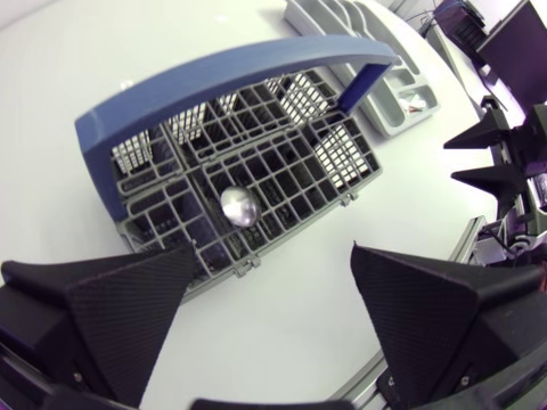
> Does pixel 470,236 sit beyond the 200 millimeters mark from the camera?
Yep.
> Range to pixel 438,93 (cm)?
~58.5 centimeters.
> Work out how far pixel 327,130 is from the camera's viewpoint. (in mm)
~223 millimeters.
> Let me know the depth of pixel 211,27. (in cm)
~37.0 centimeters.
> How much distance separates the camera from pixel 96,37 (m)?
~0.290 meters.
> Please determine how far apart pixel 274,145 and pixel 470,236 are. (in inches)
~18.3 inches.
